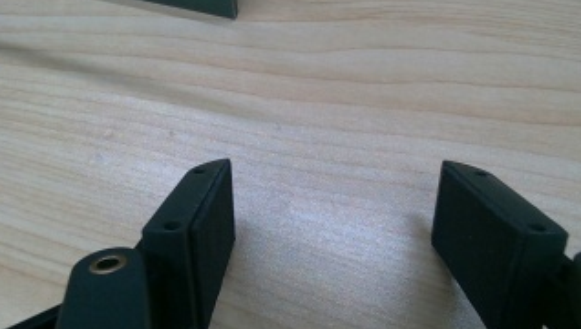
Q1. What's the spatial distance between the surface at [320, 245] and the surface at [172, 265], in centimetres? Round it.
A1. About 5 centimetres

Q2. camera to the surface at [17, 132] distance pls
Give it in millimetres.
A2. About 127 millimetres

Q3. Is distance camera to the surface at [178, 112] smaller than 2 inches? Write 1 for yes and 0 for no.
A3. 0

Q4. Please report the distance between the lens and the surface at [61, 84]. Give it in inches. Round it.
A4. About 5 inches

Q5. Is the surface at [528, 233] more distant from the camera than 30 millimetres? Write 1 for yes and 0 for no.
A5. 1

